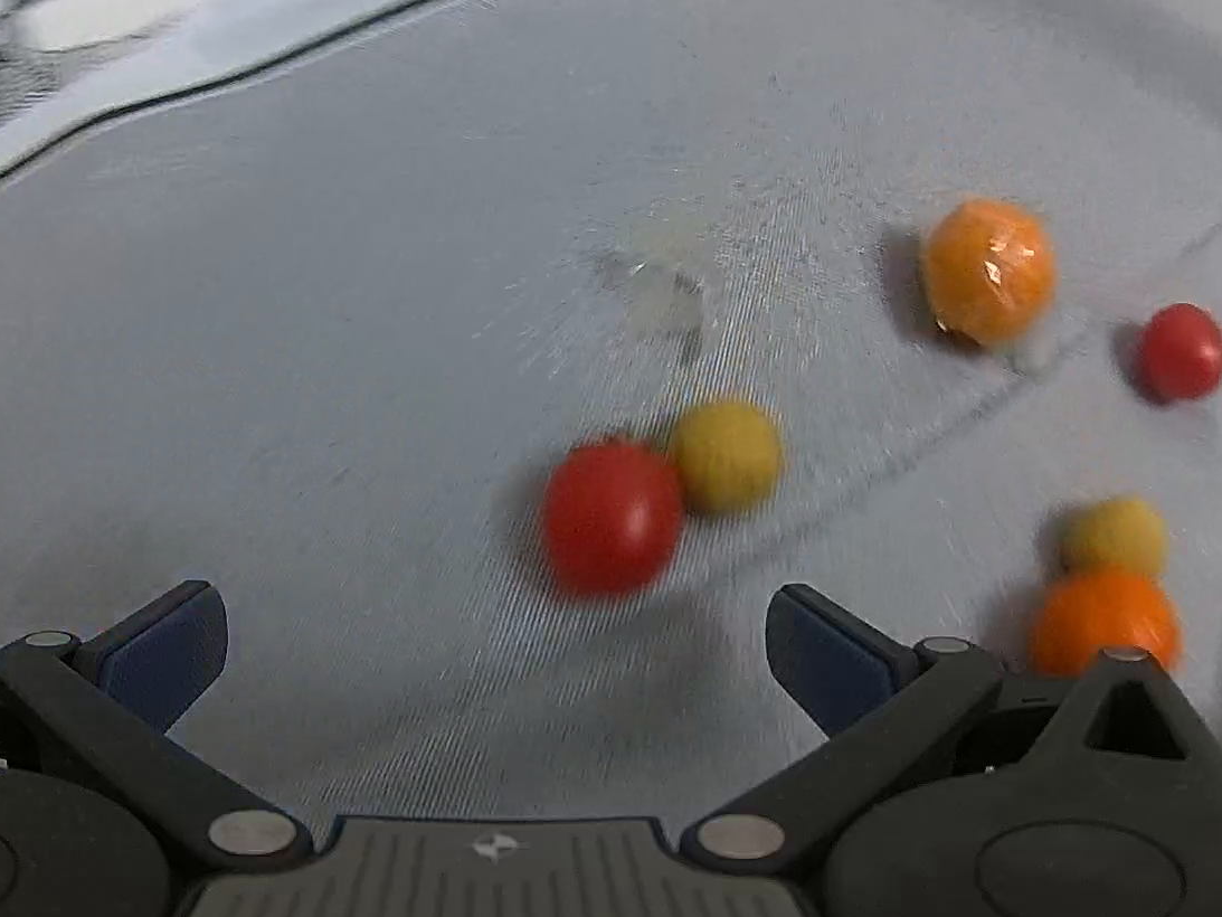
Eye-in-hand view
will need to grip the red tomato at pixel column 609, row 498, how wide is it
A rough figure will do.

~0.03 m

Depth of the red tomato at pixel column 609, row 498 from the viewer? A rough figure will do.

~0.16 m

